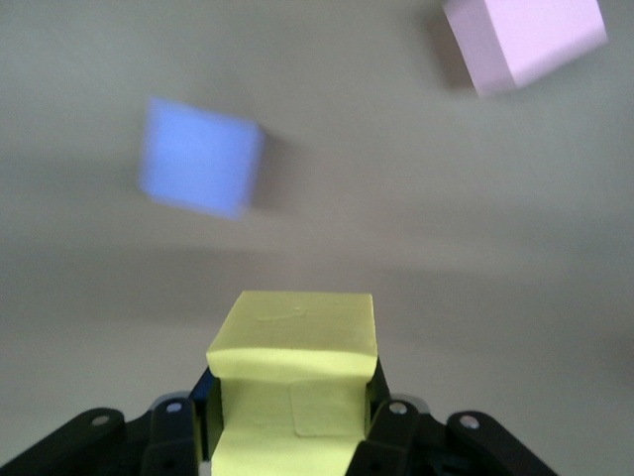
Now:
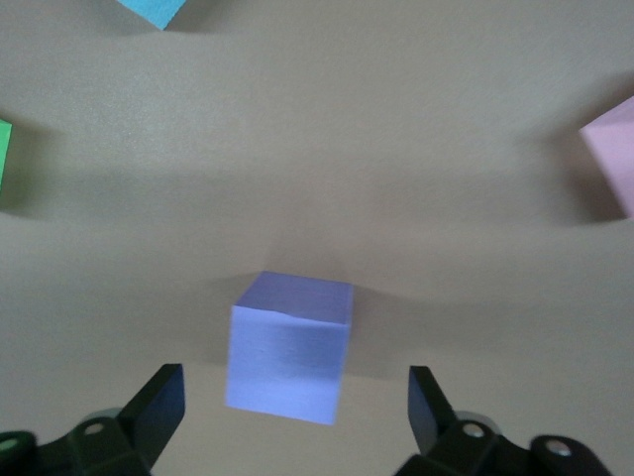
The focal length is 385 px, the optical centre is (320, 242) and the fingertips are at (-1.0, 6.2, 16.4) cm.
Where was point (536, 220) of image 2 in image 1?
[408, 81]
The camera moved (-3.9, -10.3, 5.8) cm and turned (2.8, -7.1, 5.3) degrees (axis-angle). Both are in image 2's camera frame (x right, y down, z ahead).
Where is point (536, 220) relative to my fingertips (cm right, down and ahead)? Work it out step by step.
Same point in image 1: (408, 81)
Lens distortion: small
Without the rotation = (408, 81) rotated by (-2.8, 7.1, -5.3) degrees = (443, 88)
Shift in y = 88 - 220 = -132 px
Pixels from centre = 88 - 242 = -154 px
Depth = (focal length · move down - pixels from centre · move ahead) / shift = (385 · (-10.3) - (-154) · 5.8) / (-132) = (-3965.5 - (-893.2)) / (-132) = -3072.3 / (-132) = 23.3 cm
Right of the camera = (x - centre x) · depth / focal length = (536 - 320) · 23.3 / 385 = 13.1 cm
Down from the camera = (y - centre y) · depth / focal length = (220 - 242) · 23.3 / 385 = -1.3 cm
Offset = (right, down, depth) - fingertips = (13.1, -1.3, 23.3) - (-1.0, 6.2, 16.4) = (14.1, -7.5, 6.9) cm
Between the fingers? no
